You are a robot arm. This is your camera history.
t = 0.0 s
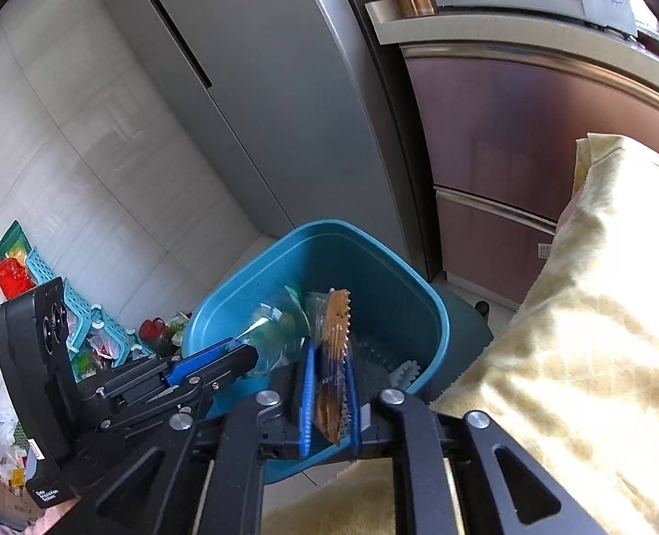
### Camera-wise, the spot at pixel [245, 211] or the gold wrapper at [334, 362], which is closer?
The gold wrapper at [334, 362]

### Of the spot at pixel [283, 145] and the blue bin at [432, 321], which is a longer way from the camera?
The spot at pixel [283, 145]

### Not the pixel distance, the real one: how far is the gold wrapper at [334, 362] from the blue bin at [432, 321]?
10.4 cm

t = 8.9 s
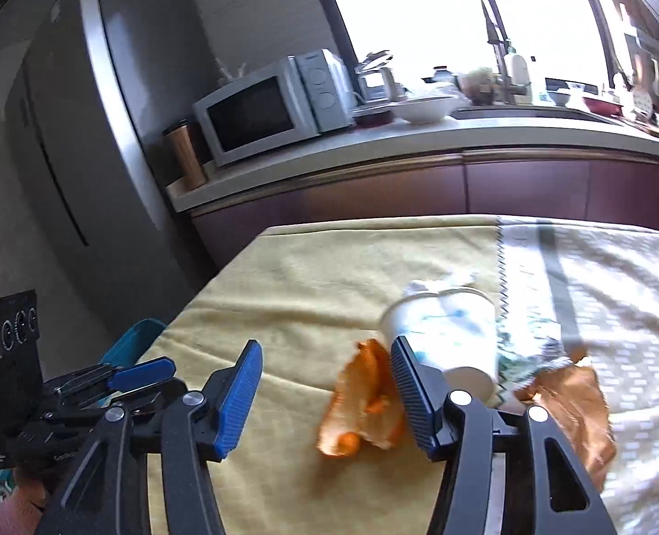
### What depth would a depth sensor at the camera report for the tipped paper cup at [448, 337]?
15.8 cm

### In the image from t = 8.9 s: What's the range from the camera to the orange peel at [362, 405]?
16.7 cm

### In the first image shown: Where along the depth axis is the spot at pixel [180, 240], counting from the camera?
118.2 cm

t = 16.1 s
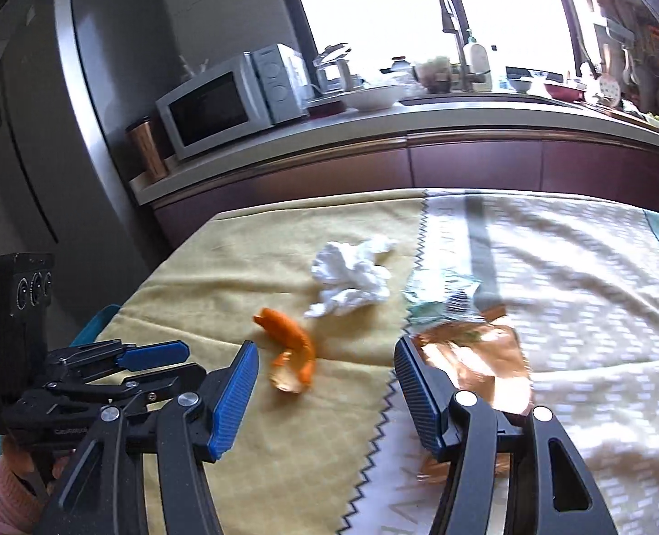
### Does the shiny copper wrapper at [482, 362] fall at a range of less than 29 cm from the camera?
Yes

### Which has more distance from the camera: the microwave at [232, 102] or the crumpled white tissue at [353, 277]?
The microwave

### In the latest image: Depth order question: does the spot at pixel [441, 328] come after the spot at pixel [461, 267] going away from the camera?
No

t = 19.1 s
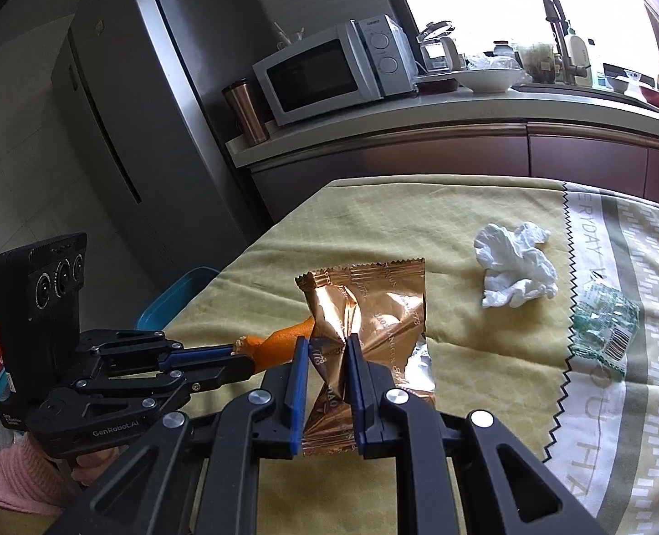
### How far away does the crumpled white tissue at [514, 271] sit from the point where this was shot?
17.8 cm

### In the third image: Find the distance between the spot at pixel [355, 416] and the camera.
15.4 cm

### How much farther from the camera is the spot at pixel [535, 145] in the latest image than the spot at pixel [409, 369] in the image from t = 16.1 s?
31.0 cm

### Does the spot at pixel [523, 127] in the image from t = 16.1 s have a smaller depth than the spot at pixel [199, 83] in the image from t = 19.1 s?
Yes

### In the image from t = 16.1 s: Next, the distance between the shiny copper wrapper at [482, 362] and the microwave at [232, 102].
82.4 cm

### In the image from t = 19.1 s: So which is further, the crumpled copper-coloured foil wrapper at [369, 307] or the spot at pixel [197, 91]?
The spot at pixel [197, 91]

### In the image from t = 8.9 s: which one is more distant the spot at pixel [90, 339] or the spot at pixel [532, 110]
The spot at pixel [90, 339]

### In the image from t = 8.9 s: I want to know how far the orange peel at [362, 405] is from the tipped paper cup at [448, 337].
7.1 cm

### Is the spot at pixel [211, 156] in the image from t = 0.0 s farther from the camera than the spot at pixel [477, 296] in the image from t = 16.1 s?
Yes

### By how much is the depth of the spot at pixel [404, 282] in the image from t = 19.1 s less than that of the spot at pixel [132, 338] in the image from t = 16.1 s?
11.1 cm

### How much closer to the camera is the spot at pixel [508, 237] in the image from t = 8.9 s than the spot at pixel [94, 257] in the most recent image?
79.6 cm

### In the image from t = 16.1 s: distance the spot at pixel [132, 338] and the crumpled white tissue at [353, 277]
26.4 cm

